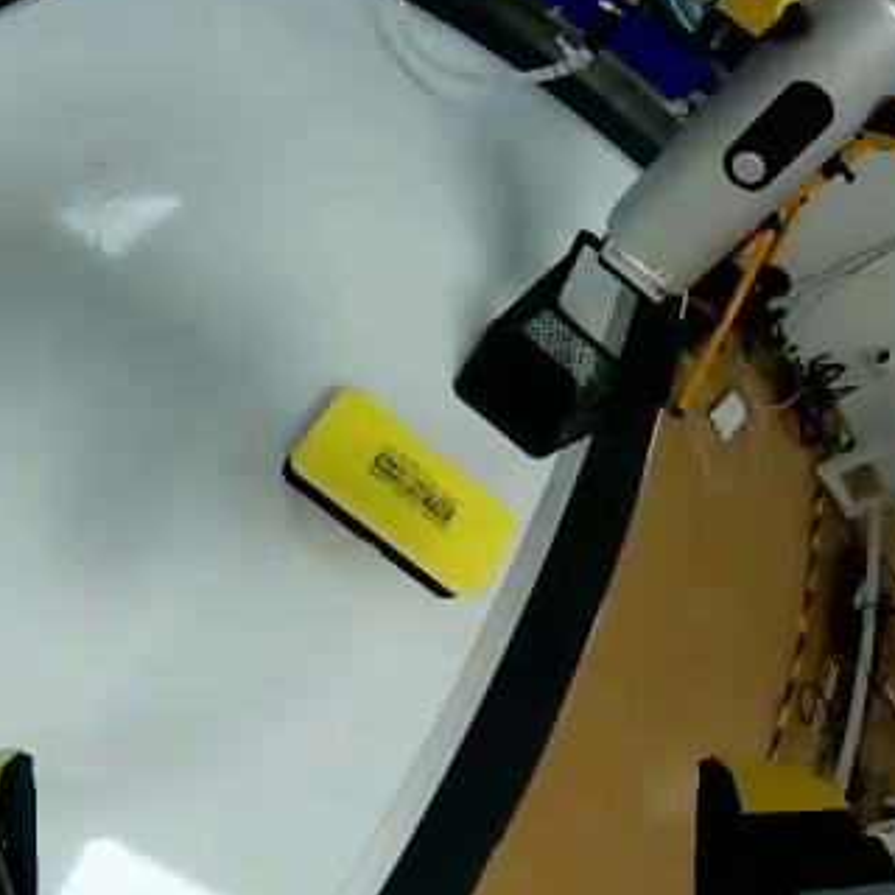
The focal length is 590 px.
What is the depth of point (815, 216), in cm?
158.3
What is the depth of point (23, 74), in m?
0.281
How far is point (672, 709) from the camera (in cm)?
134.0
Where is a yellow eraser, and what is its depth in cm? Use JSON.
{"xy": [373, 476], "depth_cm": 27.0}
